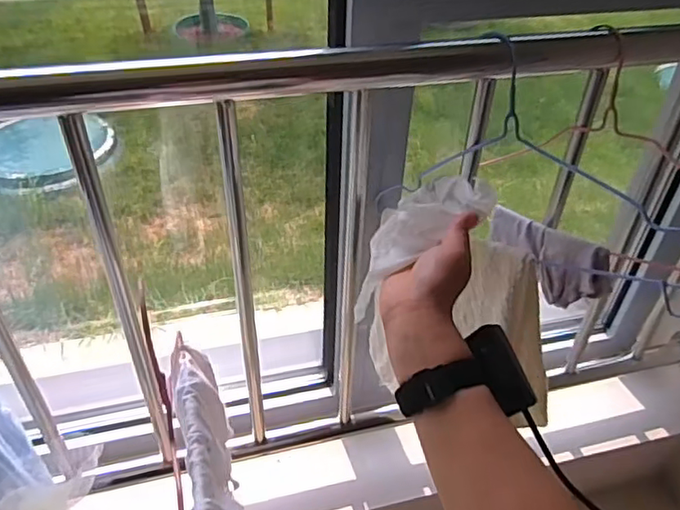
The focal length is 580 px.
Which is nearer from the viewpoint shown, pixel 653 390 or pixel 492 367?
pixel 492 367

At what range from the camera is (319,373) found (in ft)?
3.493

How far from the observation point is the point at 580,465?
119.0 cm

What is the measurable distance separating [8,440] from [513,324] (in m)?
0.598

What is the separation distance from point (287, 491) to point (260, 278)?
5.564 ft

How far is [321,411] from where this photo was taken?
89.2cm

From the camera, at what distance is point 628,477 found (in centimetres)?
113.2

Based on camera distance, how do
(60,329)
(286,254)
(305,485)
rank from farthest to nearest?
1. (286,254)
2. (60,329)
3. (305,485)

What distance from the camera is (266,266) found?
2.724 m

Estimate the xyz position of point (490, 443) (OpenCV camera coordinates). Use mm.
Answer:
(106, 132, 404)

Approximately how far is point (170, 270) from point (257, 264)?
15.85 inches

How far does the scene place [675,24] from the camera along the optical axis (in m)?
0.837

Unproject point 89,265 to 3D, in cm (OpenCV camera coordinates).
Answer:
(-117.0, 4.8, 270.4)

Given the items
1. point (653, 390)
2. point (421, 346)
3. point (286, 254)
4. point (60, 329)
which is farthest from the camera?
point (286, 254)

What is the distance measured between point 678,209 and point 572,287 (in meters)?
0.364

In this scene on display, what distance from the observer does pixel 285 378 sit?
1.064m

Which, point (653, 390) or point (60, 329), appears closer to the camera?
point (653, 390)

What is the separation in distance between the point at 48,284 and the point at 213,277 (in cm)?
73.3

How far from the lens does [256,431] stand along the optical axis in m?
0.808

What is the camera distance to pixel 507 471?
1.301 ft

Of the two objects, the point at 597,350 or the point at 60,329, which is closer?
the point at 597,350

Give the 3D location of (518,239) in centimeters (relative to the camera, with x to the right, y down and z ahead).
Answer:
(22.1, -2.0, 71.5)

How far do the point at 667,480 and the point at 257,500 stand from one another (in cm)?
77.0
